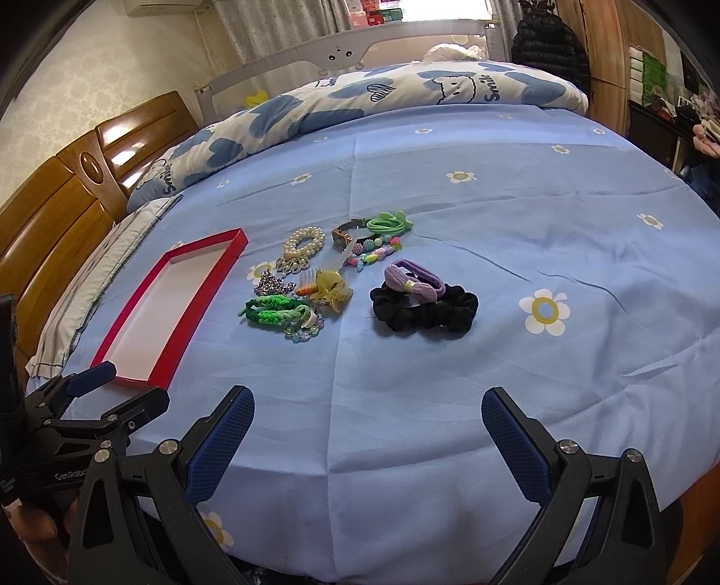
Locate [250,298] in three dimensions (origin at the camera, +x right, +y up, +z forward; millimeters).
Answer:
(-138, 13, 312)

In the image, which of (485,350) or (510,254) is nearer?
(485,350)

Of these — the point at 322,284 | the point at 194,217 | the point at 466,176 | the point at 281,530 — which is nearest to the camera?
the point at 281,530

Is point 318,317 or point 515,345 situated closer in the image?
point 515,345

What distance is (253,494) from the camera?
15.5 centimetres

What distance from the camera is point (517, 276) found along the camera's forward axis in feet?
0.78

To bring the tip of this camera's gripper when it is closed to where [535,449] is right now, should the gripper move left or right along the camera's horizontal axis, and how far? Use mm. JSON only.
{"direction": "right", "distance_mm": 51}

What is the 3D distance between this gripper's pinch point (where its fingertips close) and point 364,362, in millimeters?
84

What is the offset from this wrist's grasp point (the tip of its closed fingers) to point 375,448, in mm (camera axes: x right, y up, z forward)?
(5, -54, 34)

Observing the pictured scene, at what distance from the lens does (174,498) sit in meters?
0.04

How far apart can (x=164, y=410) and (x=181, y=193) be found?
104.2cm

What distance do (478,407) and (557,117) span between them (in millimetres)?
1018

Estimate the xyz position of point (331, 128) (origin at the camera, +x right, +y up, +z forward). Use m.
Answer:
(-0.115, 0.614, 0.793)

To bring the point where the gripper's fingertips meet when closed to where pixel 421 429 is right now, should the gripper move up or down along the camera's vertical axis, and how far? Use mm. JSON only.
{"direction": "down", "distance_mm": 42}

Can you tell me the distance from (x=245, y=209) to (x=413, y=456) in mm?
541

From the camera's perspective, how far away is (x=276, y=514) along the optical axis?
0.14 meters

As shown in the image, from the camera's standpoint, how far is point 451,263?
273 mm

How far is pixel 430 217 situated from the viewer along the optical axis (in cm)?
33.9

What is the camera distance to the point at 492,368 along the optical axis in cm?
18.2

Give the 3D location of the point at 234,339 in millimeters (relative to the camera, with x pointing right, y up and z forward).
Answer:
(-139, -33, 269)

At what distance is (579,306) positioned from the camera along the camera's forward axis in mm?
188

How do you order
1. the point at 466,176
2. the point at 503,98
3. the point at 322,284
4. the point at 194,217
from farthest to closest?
the point at 503,98 → the point at 194,217 → the point at 466,176 → the point at 322,284

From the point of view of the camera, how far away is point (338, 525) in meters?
0.14

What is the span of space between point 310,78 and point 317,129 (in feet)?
2.73

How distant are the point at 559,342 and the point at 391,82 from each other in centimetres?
99.1

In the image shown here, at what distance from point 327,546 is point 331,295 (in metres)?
0.21

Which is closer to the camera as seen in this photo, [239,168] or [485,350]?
[485,350]
